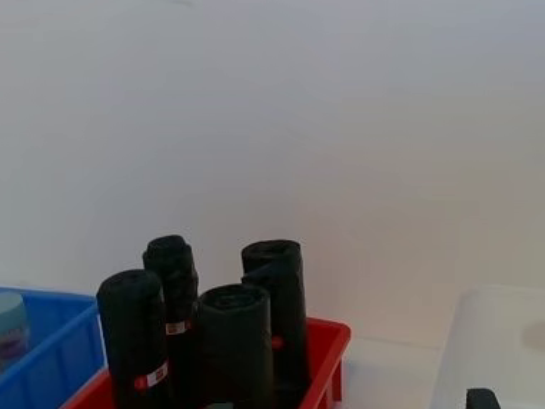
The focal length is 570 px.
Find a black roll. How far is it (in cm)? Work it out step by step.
Pixel: (132, 312)
Edges: (110, 375), (166, 367)
Apparent span = √((166 - 110)² + (375 - 367)²) = 57 px
True span ≈ 3.9 cm
Distance = focal length × true span / apparent span = 570 × 3.9 / 57 = 39.0 cm
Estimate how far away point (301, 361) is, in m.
0.47
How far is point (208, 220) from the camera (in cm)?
62.9
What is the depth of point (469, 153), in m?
0.52
